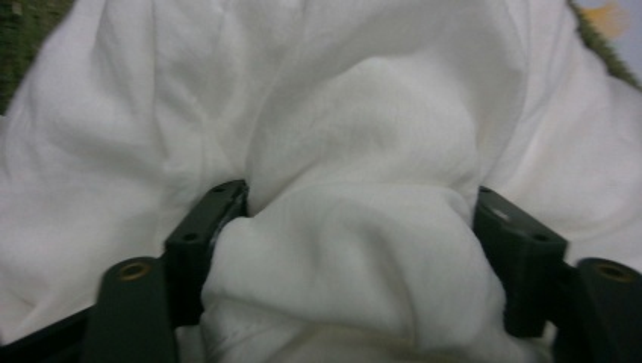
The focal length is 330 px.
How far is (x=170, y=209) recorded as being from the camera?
0.12 m

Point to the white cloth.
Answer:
(364, 250)

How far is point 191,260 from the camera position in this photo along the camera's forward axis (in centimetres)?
7.4

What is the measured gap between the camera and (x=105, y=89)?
110mm

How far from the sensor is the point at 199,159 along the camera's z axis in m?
0.11
